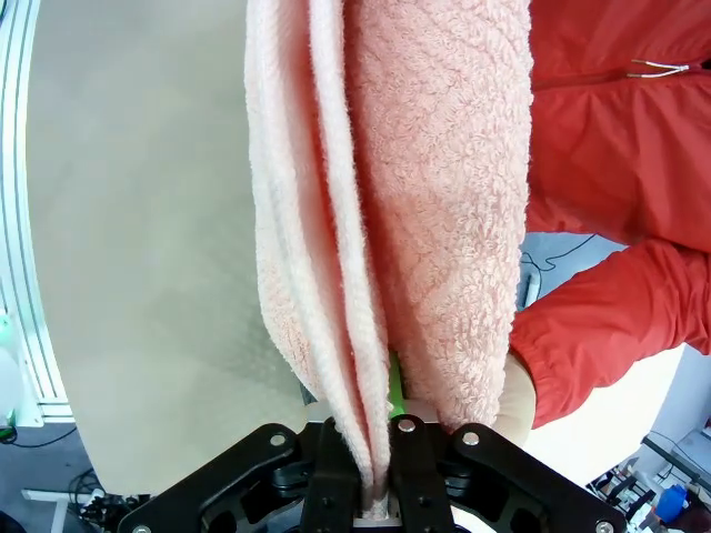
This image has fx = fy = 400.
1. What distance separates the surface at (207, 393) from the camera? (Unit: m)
0.561
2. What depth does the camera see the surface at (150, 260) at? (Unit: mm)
476
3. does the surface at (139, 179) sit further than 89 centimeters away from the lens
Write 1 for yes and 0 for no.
0
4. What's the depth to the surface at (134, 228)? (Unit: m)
0.457
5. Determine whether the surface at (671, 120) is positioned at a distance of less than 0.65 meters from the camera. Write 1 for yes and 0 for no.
1
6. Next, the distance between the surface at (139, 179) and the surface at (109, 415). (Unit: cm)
36.3
